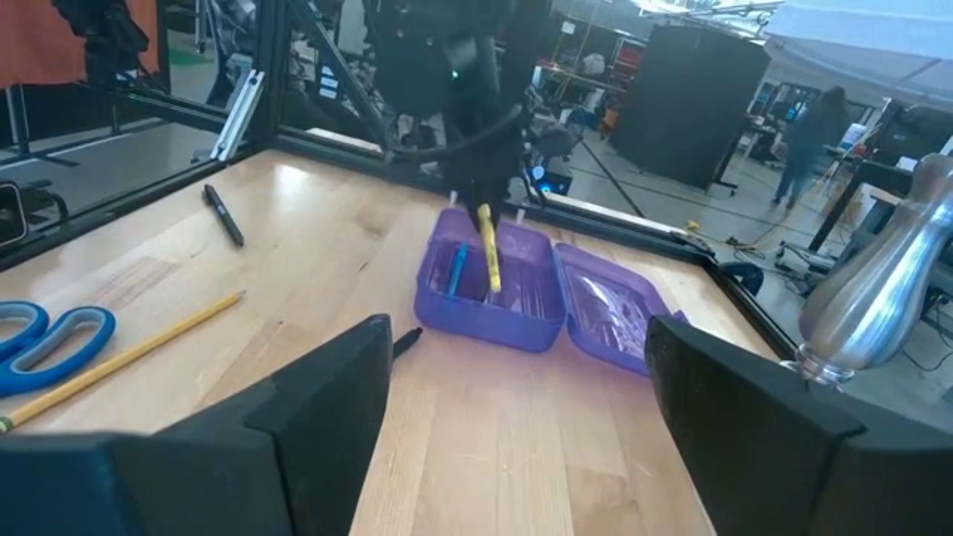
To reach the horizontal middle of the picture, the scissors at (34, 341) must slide right.
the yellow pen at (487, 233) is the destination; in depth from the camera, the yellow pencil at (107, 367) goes farther
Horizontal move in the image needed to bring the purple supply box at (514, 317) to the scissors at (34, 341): left.
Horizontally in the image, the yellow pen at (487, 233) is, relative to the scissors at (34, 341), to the right.
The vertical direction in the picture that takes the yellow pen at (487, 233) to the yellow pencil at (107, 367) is down.
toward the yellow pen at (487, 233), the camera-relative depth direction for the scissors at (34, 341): farther
